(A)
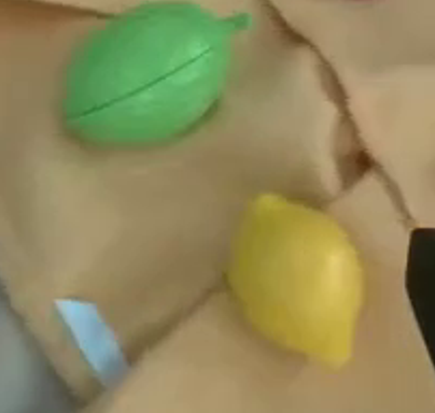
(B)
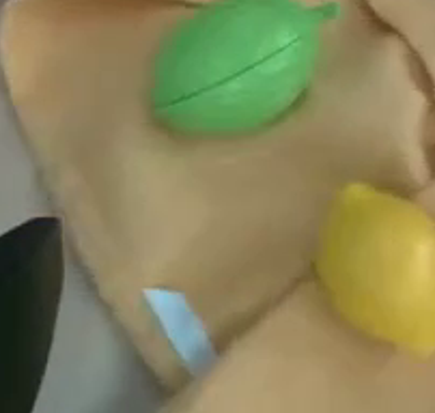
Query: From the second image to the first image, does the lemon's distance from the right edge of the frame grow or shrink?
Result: grow
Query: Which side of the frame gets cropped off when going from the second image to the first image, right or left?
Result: left
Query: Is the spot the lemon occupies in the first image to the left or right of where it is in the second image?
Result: left
